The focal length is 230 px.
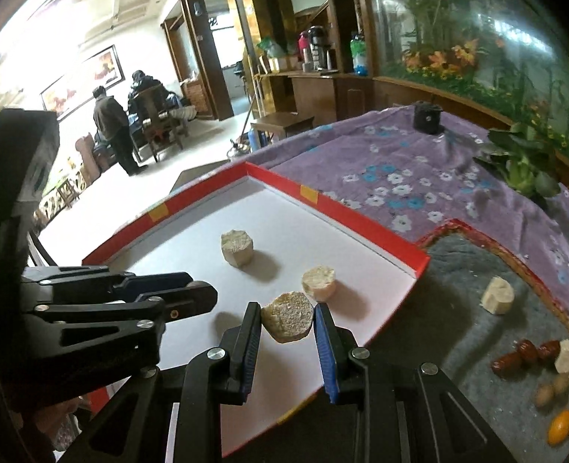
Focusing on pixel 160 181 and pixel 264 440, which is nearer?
pixel 264 440

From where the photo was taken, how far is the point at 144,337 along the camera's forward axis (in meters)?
0.067

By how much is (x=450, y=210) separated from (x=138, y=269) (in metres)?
0.365

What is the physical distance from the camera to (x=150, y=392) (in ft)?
0.165

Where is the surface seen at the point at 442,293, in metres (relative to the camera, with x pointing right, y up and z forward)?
(0.131, -0.048, 0.152)

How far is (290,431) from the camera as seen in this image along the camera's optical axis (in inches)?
3.98

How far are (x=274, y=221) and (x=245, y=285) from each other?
0.273 feet

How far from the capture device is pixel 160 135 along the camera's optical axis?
9.108 feet

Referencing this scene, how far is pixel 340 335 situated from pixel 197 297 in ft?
0.286

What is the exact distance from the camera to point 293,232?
0.734 ft

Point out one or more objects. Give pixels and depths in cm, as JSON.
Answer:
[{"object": "pale chunk", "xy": [288, 320], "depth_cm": 11.3}]

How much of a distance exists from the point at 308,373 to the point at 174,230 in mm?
218

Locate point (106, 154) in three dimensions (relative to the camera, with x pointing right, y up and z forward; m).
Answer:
(-3.102, 1.446, 2.986)

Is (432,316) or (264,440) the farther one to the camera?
(432,316)

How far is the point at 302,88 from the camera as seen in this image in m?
1.443

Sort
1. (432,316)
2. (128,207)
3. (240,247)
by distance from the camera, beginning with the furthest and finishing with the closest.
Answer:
1. (128,207)
2. (240,247)
3. (432,316)

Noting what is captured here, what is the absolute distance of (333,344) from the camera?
0.081 m

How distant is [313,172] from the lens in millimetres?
316
